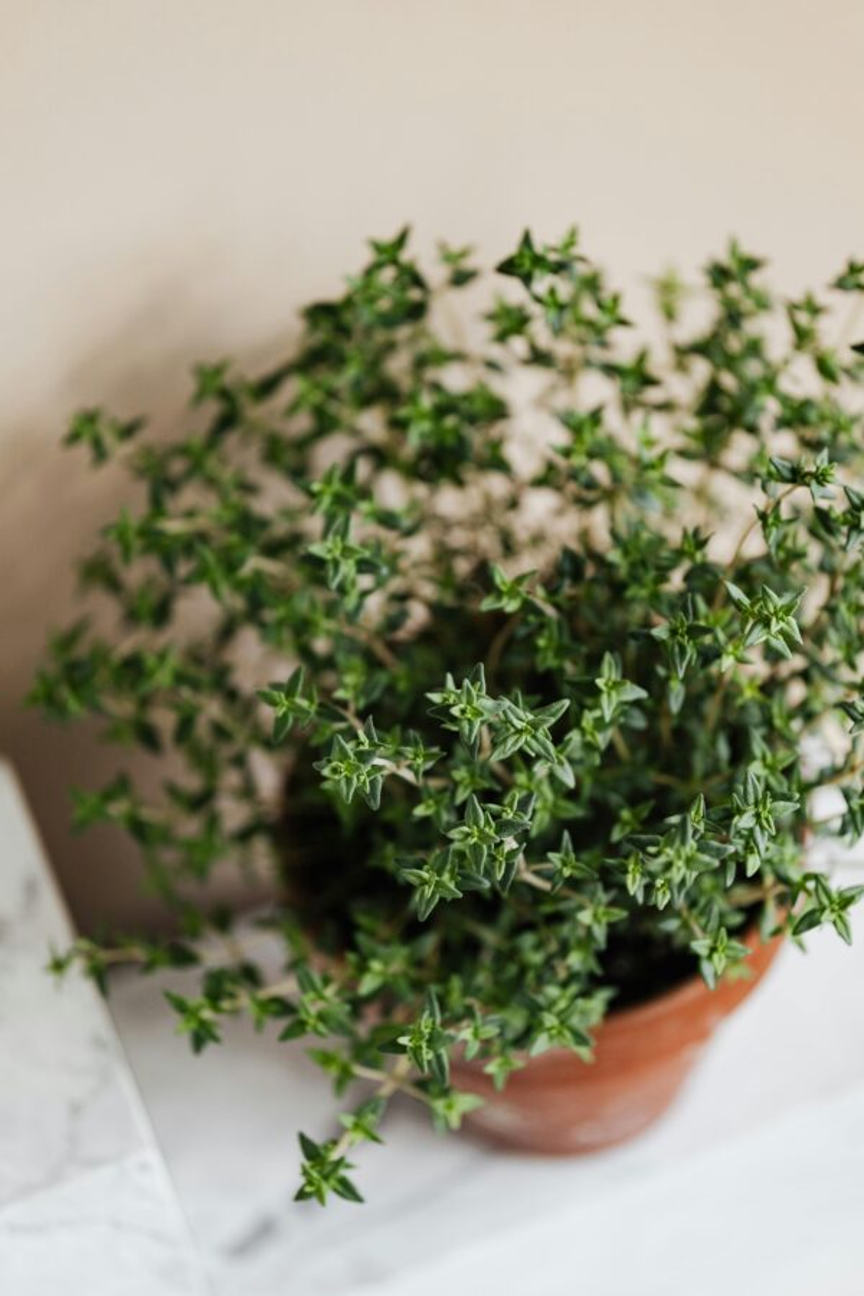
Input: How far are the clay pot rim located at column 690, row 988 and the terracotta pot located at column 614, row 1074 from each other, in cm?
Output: My estimate is 2.8 cm.
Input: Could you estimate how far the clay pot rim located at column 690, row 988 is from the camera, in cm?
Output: It's 49.6 cm away.
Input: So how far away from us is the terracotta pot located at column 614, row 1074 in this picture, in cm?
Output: That's 50.1 cm.
